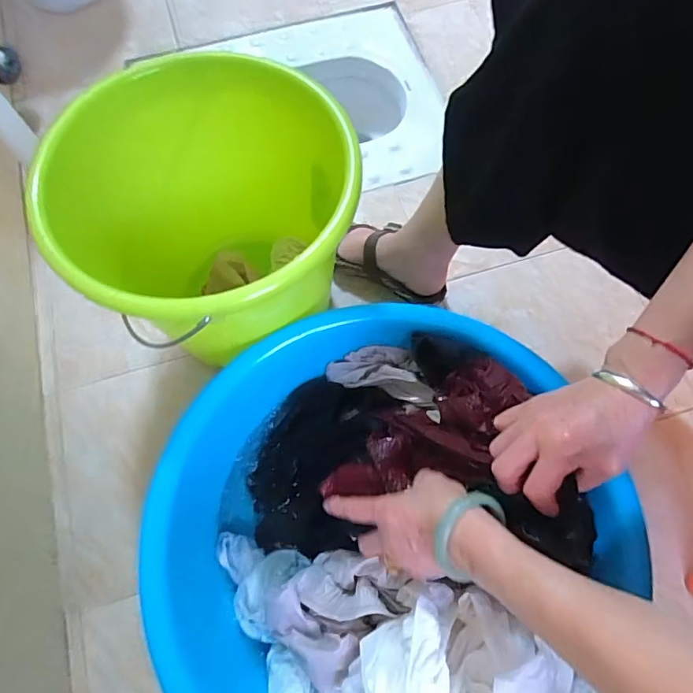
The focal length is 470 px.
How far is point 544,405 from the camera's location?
384mm

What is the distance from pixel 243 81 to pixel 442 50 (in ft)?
1.927

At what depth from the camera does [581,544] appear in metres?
0.490

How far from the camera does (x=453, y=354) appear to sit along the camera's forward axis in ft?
1.767

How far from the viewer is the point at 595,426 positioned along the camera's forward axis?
353 mm

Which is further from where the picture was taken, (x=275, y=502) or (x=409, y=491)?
(x=275, y=502)

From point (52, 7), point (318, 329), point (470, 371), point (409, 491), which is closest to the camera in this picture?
point (409, 491)

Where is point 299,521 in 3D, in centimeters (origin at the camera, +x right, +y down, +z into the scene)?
(-5.7, 21.2, 57.1)

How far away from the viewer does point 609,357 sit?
375mm

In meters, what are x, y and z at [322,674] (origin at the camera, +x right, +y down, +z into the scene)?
(-0.024, 0.322, 0.463)

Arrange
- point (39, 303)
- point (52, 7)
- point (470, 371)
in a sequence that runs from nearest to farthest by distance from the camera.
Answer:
point (470, 371) → point (39, 303) → point (52, 7)

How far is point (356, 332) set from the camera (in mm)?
568

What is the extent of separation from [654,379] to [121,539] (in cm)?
65.1

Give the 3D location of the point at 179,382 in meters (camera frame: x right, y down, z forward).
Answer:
(-0.241, 0.052, 0.679)

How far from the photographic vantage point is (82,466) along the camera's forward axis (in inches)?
26.14

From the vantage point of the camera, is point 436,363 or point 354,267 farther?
point 354,267

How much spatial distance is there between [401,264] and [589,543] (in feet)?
1.338

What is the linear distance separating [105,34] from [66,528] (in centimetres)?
88.2

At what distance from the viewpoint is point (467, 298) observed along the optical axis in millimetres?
744

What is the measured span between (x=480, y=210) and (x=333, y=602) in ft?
1.468

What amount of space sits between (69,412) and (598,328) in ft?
2.611

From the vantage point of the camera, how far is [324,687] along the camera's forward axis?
463mm

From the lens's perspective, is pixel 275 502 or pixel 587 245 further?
pixel 275 502
